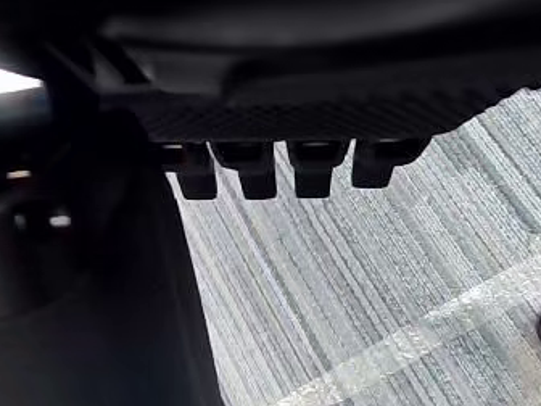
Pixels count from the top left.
> How far away does point (498, 400) sit from the point where this was shot?
It's about 18.9in away.
> How much distance lies between point (422, 316) and point (490, 169), point to point?
About 7.0in apart.
> is point (324, 256) behind point (517, 289) depth-wise
(yes/no)
yes
> Give me the range from the camera to point (50, 203).
Point (50, 203) sits about 1.8in away.
> Please tell me the depth of point (422, 316) as seen from the camera.
Roughly 21.0in from the viewpoint.
> Give the depth of point (490, 169) relative to the camera.
Its depth is about 21.4in.
